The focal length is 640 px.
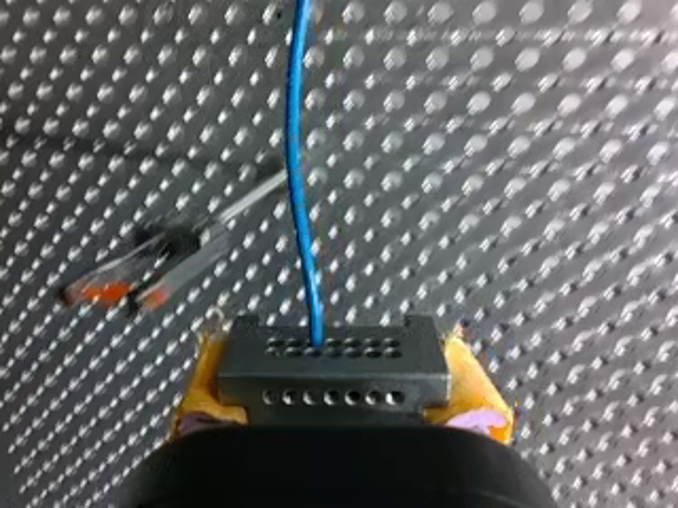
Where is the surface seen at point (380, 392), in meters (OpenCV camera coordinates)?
(0.007, 0.025, 0.112)

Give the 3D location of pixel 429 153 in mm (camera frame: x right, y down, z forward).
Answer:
(44, -50, 318)

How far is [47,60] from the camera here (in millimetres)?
354

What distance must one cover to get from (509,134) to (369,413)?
223mm

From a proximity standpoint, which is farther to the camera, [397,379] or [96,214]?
[96,214]

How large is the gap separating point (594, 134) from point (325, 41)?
5.22 inches

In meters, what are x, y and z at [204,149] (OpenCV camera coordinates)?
(-0.073, -0.057, 0.348)

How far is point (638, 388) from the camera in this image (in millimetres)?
334

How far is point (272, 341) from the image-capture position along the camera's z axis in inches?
4.81

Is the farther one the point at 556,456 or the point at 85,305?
the point at 85,305

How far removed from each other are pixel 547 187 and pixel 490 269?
0.051 m

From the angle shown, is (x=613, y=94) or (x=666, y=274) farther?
(x=666, y=274)

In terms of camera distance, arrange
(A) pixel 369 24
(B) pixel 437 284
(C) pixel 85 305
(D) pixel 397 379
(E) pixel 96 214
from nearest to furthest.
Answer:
(D) pixel 397 379 → (A) pixel 369 24 → (B) pixel 437 284 → (E) pixel 96 214 → (C) pixel 85 305

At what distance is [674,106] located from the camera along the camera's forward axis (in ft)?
0.929

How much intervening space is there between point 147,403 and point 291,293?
0.469 feet

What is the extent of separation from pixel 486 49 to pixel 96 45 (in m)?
0.203

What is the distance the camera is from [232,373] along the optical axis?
0.368 ft

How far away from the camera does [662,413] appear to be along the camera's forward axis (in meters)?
0.337

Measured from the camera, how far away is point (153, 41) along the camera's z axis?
33.4 cm

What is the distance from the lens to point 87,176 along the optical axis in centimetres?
37.4

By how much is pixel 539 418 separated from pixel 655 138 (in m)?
0.159

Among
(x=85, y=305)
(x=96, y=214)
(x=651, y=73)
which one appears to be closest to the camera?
(x=651, y=73)

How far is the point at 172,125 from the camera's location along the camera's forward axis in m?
0.349
